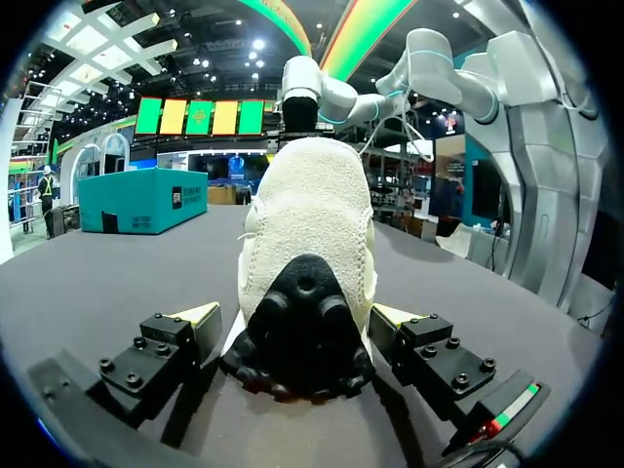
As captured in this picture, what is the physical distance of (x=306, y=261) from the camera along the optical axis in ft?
0.218

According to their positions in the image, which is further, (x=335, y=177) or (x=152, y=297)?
(x=152, y=297)

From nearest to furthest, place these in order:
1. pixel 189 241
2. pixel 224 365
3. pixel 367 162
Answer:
1. pixel 224 365
2. pixel 189 241
3. pixel 367 162

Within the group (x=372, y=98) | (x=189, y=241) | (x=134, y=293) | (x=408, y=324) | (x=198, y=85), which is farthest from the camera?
(x=198, y=85)

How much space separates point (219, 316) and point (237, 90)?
646.5 centimetres

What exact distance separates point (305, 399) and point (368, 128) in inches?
110.98

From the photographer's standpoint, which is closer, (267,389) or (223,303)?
(267,389)

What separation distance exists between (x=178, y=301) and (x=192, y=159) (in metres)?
5.877

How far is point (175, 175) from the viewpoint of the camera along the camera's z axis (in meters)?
0.415

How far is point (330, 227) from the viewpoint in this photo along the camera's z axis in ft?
0.233

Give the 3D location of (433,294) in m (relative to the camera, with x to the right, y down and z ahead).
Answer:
(0.144, 0.069, 0.192)

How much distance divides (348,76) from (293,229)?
5868 mm

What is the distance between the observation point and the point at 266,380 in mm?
79

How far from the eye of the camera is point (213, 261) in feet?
0.842

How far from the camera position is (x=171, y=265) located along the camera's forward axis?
0.228m

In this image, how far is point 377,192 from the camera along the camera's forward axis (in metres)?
2.695

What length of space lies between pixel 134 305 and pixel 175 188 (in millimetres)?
377

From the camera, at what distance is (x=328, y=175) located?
0.074 metres

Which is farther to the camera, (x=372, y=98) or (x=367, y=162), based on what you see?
(x=367, y=162)

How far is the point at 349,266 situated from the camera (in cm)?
7.1

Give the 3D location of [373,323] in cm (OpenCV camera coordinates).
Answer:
(3.5, 4.6, 9.4)

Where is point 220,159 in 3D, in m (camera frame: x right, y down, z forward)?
(-2.351, -2.066, 5.182)

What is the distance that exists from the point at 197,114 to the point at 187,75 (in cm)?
152.5
